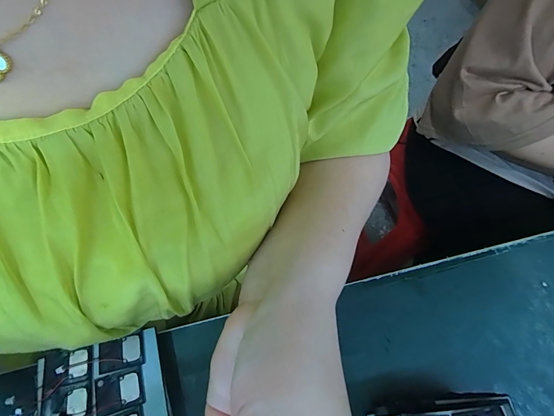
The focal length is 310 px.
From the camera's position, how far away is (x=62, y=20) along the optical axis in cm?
11.7

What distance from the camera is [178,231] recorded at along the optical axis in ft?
0.492

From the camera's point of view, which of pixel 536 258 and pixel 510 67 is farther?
pixel 510 67

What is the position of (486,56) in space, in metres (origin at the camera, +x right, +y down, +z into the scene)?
(0.236, -0.172, 0.374)

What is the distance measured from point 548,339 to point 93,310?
37.1cm

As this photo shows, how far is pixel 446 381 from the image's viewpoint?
10.55 inches

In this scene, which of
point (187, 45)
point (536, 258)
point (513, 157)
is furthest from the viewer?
point (513, 157)

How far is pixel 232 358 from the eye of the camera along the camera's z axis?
0.146 meters

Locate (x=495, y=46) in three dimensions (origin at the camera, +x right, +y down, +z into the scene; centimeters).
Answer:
(24.2, -18.0, 36.8)

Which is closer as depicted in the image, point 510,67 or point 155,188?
point 155,188

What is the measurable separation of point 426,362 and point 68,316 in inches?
10.64

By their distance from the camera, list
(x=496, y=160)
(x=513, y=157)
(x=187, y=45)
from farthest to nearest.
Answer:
(x=496, y=160) > (x=513, y=157) > (x=187, y=45)

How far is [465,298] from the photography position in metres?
0.304

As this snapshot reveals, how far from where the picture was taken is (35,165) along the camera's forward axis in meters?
0.123

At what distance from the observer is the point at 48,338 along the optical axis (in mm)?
149

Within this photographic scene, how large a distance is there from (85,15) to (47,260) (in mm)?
103

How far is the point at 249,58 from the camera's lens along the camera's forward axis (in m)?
0.137

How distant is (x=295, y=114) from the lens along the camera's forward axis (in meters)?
0.168

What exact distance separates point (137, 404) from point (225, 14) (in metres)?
0.241

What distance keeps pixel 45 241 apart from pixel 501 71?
0.462 meters

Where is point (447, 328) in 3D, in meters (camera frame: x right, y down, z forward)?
(0.150, 0.107, 0.290)

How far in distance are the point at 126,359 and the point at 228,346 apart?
118mm

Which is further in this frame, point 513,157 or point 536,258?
point 513,157
